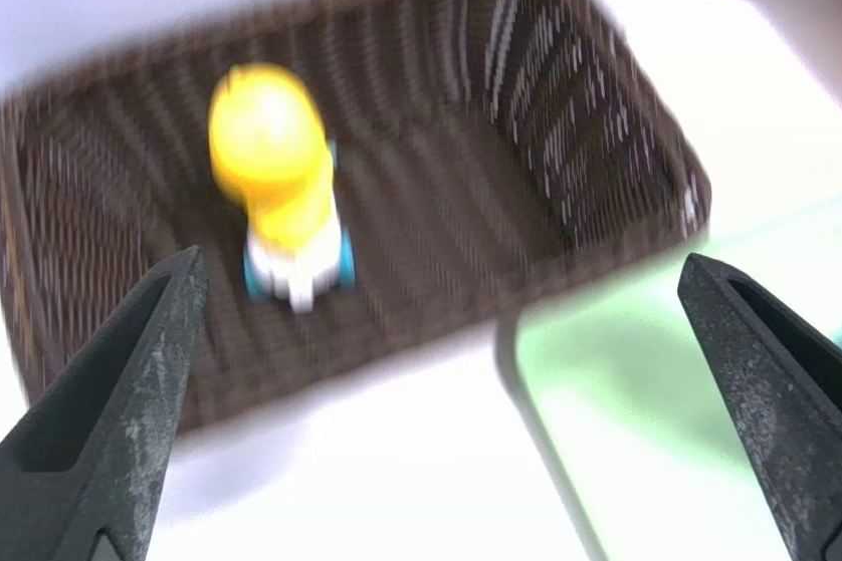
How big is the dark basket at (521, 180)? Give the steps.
Actual size: about 30.2 cm
Edges: (1, 296), (633, 60)
Size in pixels = sqrt((633 - 1)^2 + (296 - 60)^2) = 675 px
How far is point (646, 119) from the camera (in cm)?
29.4
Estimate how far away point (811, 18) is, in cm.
44.2
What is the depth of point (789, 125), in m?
0.41
